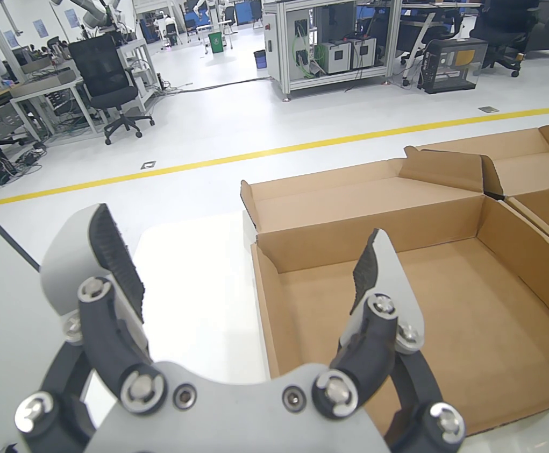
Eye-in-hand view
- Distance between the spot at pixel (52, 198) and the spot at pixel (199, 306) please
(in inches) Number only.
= 92.1
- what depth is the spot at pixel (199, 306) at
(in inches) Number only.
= 13.7
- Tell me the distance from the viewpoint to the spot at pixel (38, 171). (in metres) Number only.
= 2.287
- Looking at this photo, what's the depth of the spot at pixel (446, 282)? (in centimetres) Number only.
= 34.3
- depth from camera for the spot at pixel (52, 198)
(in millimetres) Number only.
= 1876
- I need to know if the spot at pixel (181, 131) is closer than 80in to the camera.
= No.
